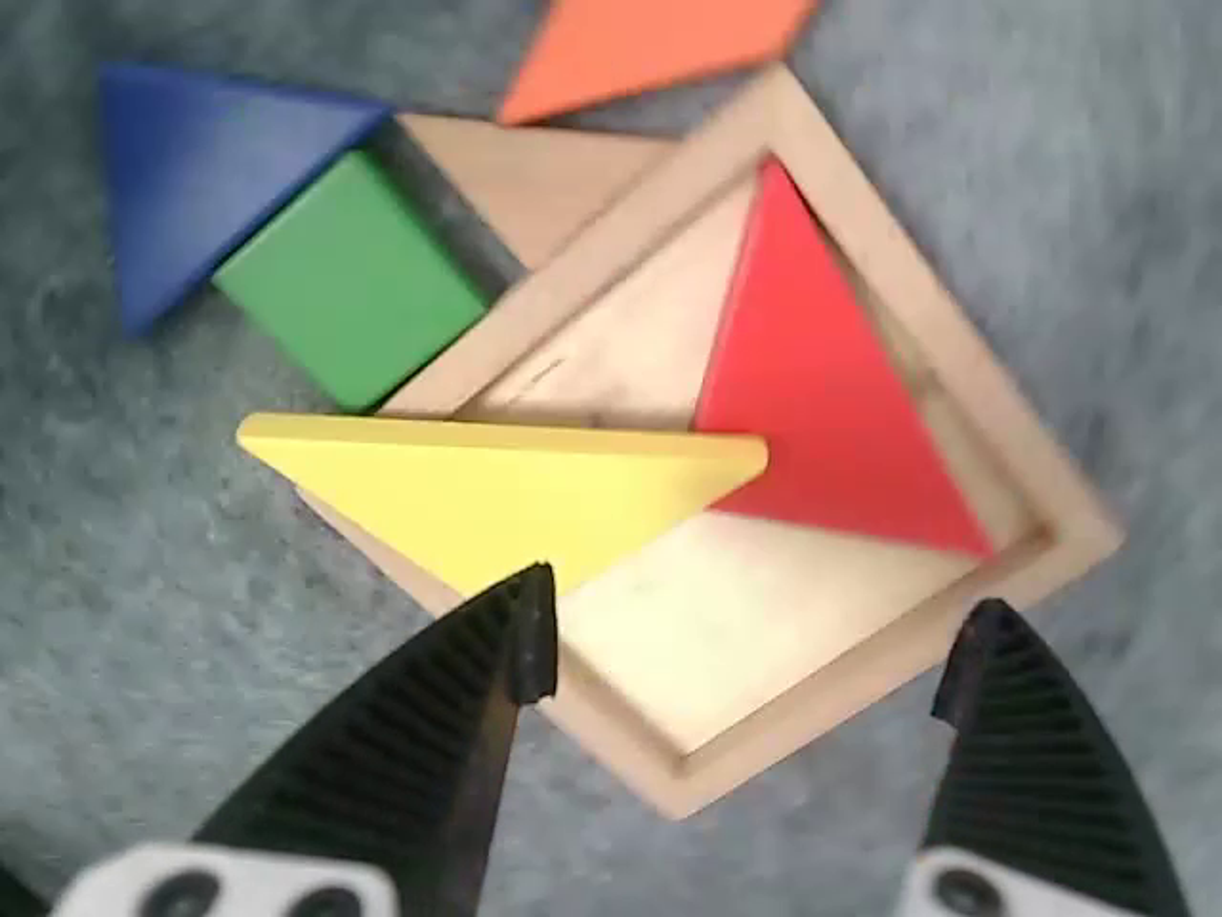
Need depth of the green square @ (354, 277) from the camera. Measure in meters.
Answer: That's 0.165 m.
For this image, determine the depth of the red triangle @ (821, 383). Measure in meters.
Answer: The depth is 0.176 m.
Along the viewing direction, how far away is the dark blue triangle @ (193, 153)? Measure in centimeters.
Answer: Somewhere near 15.7 cm.
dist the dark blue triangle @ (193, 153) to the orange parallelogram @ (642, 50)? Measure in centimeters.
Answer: Just about 8.2 cm.
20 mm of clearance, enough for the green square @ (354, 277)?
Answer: no
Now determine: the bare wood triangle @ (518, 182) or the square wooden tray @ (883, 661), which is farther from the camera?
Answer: That's the square wooden tray.
